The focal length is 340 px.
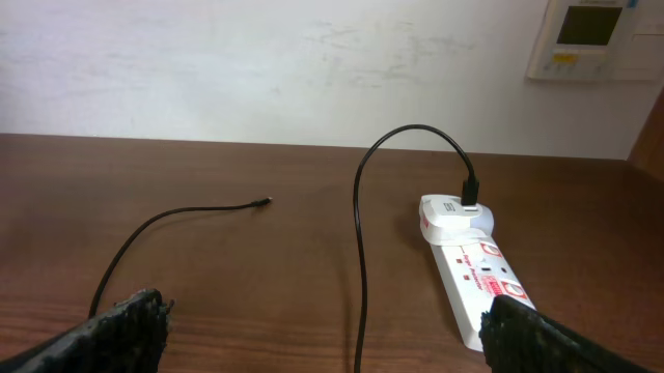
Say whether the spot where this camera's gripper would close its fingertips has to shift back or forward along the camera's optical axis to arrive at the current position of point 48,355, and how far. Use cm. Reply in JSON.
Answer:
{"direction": "back", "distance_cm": 3.6}

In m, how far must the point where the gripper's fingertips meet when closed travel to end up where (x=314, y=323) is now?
0.213

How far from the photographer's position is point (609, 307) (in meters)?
0.318

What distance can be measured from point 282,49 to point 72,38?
34.0 cm

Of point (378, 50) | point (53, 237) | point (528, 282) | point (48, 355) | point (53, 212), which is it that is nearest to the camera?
point (48, 355)

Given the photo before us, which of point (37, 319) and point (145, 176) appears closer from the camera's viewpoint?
point (37, 319)

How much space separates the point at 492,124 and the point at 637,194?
23.8 centimetres

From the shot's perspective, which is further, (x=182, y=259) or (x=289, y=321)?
(x=182, y=259)

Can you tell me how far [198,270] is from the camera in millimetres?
338

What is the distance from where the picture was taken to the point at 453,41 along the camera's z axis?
0.532 meters

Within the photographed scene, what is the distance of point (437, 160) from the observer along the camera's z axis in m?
0.595

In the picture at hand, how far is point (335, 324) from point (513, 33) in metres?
0.514

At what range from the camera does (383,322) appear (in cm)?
29.3

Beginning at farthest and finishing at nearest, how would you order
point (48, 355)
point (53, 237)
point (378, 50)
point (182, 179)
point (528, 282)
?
point (378, 50)
point (182, 179)
point (53, 237)
point (528, 282)
point (48, 355)

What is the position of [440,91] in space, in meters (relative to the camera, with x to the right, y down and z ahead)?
(0.190, -0.160, 0.572)

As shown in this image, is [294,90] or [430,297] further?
[294,90]

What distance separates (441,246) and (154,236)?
31.7cm

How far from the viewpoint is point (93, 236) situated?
14.89 inches

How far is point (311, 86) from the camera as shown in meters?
0.572

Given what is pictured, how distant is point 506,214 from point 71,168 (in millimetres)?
644

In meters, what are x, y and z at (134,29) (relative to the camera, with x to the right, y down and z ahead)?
(-0.310, -0.249, 0.531)

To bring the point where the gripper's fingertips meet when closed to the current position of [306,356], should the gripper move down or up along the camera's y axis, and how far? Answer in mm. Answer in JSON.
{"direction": "down", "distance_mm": 100}

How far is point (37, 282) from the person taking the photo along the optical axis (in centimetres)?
31.6

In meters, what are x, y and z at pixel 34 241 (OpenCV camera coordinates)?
(-0.323, 0.062, 0.366)

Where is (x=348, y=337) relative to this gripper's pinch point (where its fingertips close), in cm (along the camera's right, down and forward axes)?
(1.6, 9.2, 18.5)

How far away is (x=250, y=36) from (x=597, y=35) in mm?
536

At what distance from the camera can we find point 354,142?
622 millimetres
